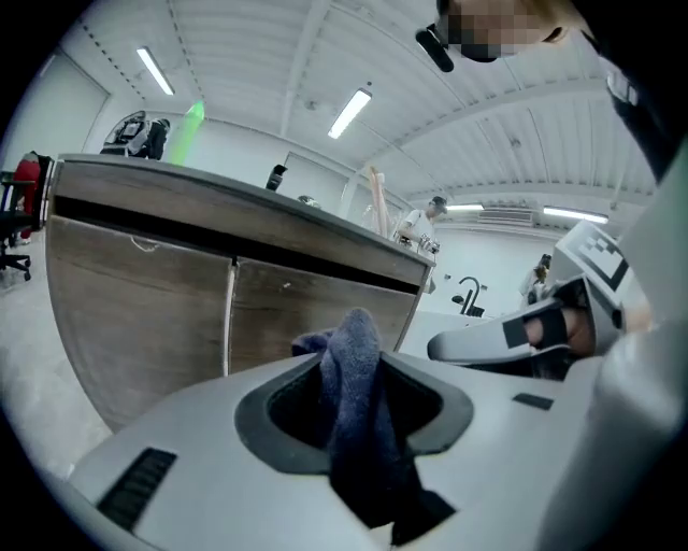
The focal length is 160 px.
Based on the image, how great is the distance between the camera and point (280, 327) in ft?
0.78

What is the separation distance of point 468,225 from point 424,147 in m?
2.66

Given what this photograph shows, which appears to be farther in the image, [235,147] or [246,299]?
[235,147]

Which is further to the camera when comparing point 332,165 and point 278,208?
point 332,165

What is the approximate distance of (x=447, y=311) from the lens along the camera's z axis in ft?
3.24

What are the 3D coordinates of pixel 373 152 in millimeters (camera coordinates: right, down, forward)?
(553, -2571, 2926)

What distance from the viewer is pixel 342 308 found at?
283 millimetres

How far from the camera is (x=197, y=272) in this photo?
16.5cm

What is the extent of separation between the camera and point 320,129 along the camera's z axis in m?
2.55

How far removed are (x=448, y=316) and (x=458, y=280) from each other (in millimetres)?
4089

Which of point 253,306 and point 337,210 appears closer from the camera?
point 253,306

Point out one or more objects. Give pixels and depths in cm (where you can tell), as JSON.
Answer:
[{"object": "wood-grain cabinet doors", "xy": [161, 313]}, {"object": "dark blue cloth", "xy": [354, 377], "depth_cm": 8.4}]

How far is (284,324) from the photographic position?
240 millimetres

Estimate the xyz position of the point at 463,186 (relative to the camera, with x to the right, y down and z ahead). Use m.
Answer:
(2.550, -1.924, 2.855)

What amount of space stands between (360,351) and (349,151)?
13.465 feet

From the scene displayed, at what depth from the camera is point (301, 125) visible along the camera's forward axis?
2.49m

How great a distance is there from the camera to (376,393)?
9.1cm

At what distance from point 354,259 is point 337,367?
0.643 feet
